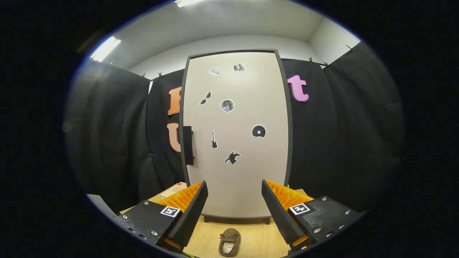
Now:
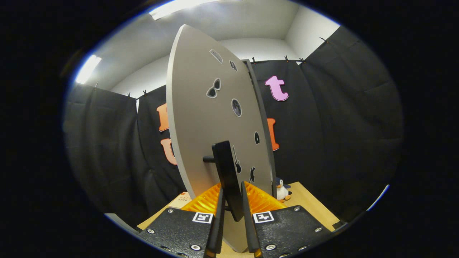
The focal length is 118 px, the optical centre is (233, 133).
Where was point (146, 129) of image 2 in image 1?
[154, 111]
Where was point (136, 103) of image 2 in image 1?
[149, 84]
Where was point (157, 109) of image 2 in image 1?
[170, 91]
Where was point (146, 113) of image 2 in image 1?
[157, 95]
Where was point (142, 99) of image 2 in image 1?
[156, 81]
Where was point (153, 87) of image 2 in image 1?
[169, 71]
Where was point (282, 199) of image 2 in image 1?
hidden
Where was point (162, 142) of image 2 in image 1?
[168, 126]
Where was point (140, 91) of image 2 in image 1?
[155, 73]
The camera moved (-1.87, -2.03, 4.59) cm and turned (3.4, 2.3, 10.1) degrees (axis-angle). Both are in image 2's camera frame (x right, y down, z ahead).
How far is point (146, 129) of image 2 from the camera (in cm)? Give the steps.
Match in image 1: (154, 111)
Lens distortion: too large to triangulate
Depth by eye ≈ 95.2 cm
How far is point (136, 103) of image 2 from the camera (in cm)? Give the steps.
Match in image 1: (149, 84)
Lens distortion: too large to triangulate
Depth by eye ≈ 98.4 cm
